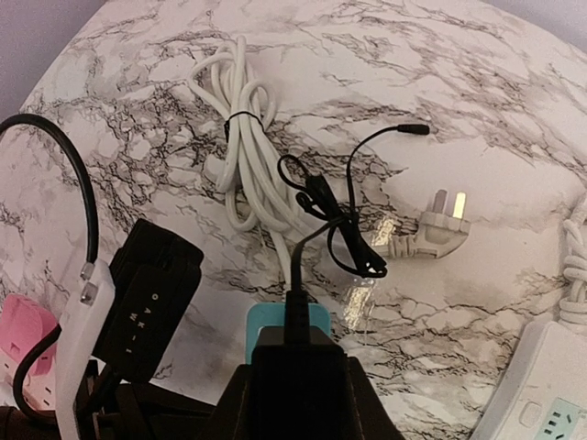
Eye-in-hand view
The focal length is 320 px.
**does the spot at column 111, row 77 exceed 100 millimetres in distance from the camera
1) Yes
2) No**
1) Yes

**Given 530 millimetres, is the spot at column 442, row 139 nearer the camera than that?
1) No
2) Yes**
2) Yes

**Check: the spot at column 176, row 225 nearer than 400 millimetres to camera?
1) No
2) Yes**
2) Yes

